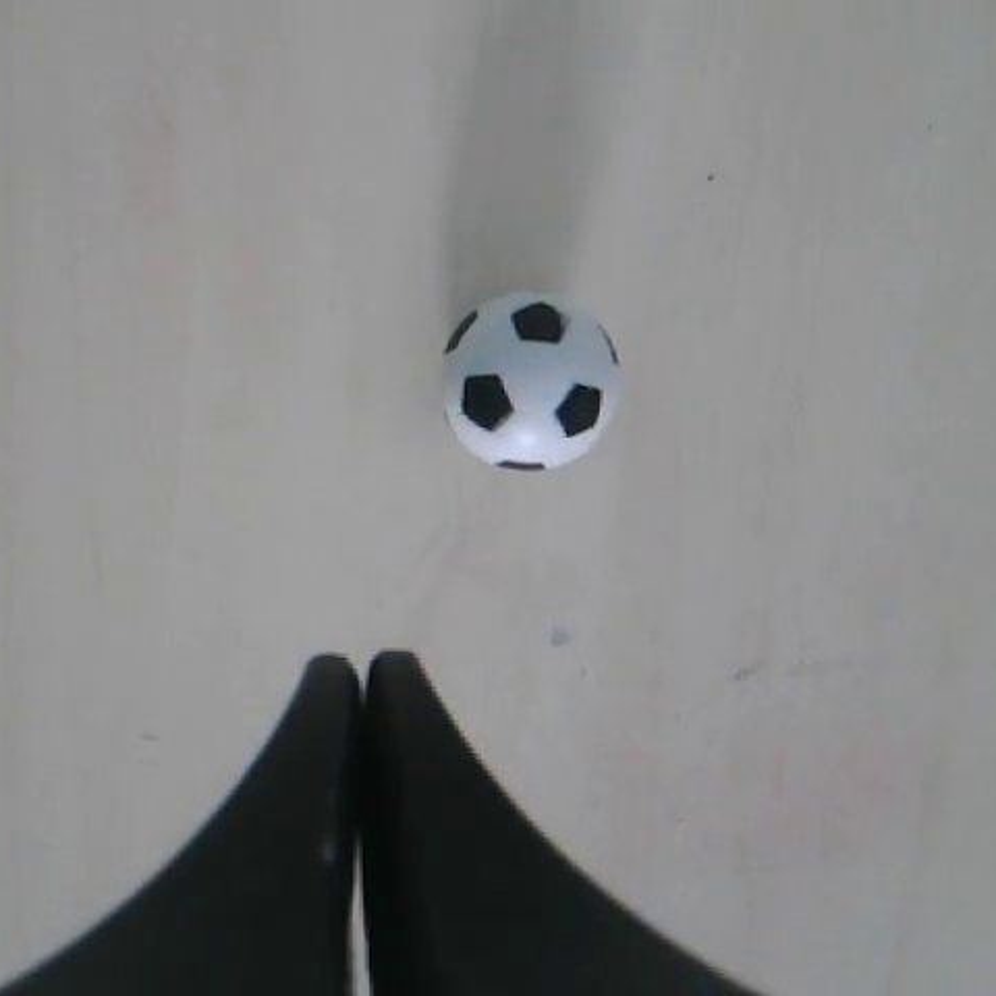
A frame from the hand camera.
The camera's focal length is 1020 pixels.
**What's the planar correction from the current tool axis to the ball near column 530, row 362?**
It's 3.1cm to the right and 2.2cm up in the gripper's frame.

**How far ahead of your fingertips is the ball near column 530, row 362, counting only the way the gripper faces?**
Roughly 8.2cm.

